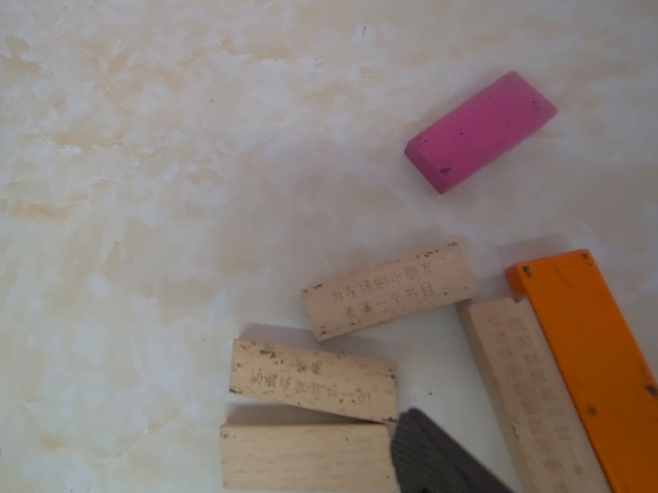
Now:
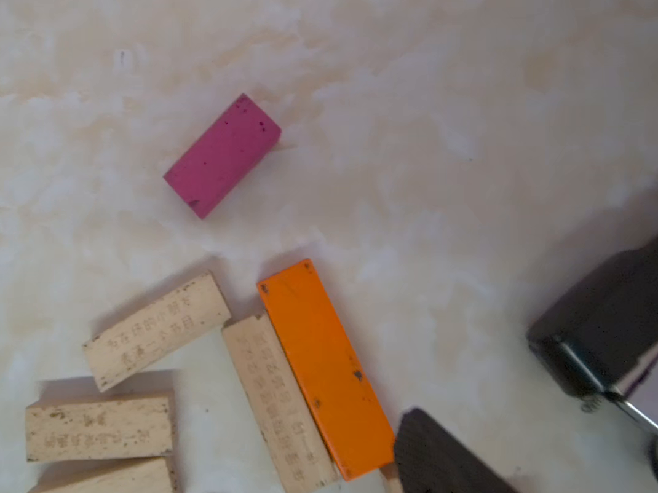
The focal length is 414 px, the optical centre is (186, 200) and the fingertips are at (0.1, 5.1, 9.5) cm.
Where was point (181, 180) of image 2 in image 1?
[429, 147]
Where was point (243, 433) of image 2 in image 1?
[475, 426]
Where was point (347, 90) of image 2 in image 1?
[634, 85]
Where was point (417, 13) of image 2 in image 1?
out of view
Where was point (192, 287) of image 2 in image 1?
[435, 255]
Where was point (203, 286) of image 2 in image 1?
[448, 256]
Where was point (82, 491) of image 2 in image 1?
[287, 437]
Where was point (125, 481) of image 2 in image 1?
[336, 438]
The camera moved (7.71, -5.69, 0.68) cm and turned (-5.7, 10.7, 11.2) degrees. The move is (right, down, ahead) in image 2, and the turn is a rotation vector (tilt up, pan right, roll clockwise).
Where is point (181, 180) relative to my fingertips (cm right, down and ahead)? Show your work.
Same point in image 1: (429, 147)
Lens distortion: small
Corrected for the turn = (429, 147) rotated by (5.7, -10.7, -11.2) degrees = (321, 74)
Shift in x = 321 - 181 = 140 px
Pixels from centre = 321 - 186 = 135 px
Depth = (focal length * move right - pixels from centre * move ahead) / shift = (414 * 7.71 - 135 * 0.68) / 140 = (3191.94 - 91.8) / 140 = 3100.14 / 140 = 22.1 cm
Right of the camera = (x - centre x) * depth / focal length = (181 - 186) * 22.1 / 414 = -0.3 cm
Down from the camera = (y - centre y) * depth / focal length = (180 - 200) * 22.1 / 414 = -1.1 cm
From the fingertips = (right, down, depth) - fingertips = (-0.3, -1.1, 22.1) - (0.1, 5.1, 9.5) = (-0.4, -6.2, 12.6) cm
Between the fingers? no
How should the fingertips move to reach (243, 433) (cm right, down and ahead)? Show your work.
Same point in image 1: (475, 426)
Lens distortion: small
Corrected for the turn = (475, 426) rotated by (5.7, -10.7, -11.2) degrees = (392, 311)
Shift in x = 392 - 243 = 149 px
Pixels from centre = 392 - 186 = 206 px
Depth = (focal length * move right - pixels from centre * move ahead) / shift = (414 * 7.71 - 206 * 0.68) / 149 = (3191.94 - 140.08) / 149 = 3051.86 / 149 = 20.5 cm
Right of the camera: about 2.8 cm
Down from the camera: about 10.7 cm
From the fingertips = (right, down, depth) - fingertips = (2.8, 10.7, 20.5) - (0.1, 5.1, 9.5) = (2.7, 5.6, 11.0) cm
Between the fingers? no
